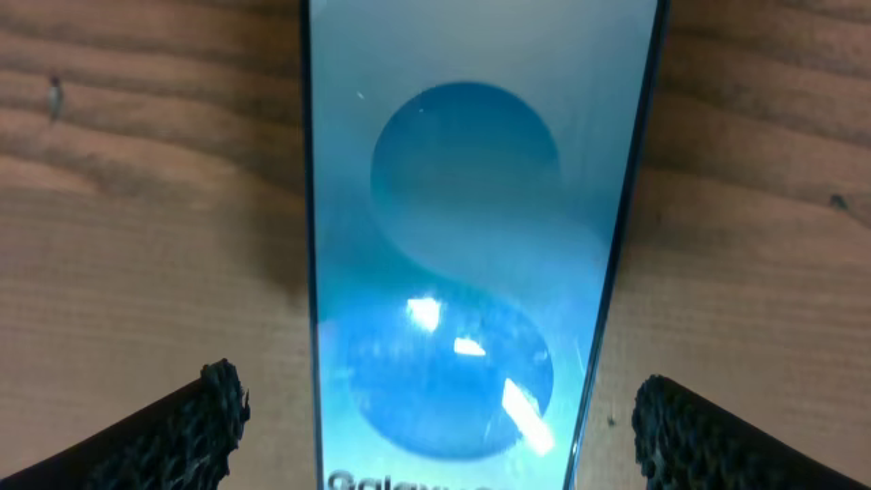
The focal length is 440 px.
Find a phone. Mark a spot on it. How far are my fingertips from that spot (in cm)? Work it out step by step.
Where the fingertips would meet: pixel (434, 401), depth ≈ 9.5 cm
Phone: pixel (477, 97), depth ≈ 9.4 cm
Forward = object depth − fingertip depth = 9.4 − 9.5 = -0.1 cm
Right of the fingertips ≈ 0.9 cm
Down from the fingertips ≈ -6.5 cm
Distance = √(forward² + right² + down²) = √((-0.1)² + 0.9² + (-6.5)²) = 6.6 cm
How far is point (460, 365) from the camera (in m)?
0.12
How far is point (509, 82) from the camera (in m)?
0.09
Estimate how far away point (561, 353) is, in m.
0.11
